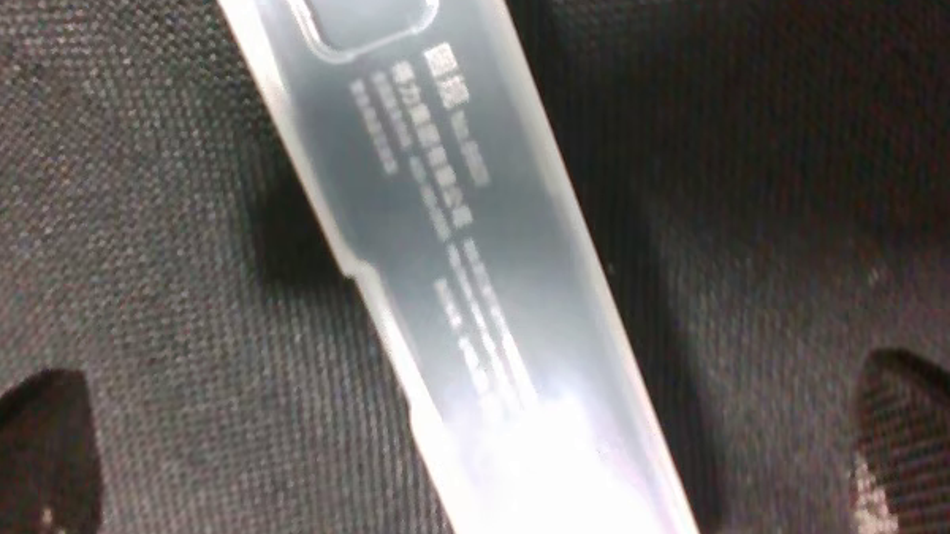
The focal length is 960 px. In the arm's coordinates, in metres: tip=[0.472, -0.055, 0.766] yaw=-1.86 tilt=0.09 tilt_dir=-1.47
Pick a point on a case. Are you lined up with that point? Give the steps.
Case: at (444, 232)
Going straight down, the gripper lands at: (469, 372)
Error right in the picture ≈ -0.003 m
Error up in the picture ≈ 0.022 m
Picture right, in the arm's axes = (cos(yaw), sin(yaw)) = (cos(-1.86), sin(-1.86)) = (-0.285, -0.958)
Picture up, in the arm's axes = (-sin(yaw), cos(yaw)) = (0.958, -0.285)
Move = error right · picture right + error up · picture up = -0.003 · (-0.285, -0.958) + 0.022 · (0.958, -0.285) = (0.022, -0.003) m
Goal = tip + move = (0.472, -0.055) + (0.022, -0.003) = (0.494, -0.058) m
Distance to move = √(0.022² + (-0.003)²) = 0.022 m
Lined up (within 0.02 m)? 0.022 ≥ 0.02, so no
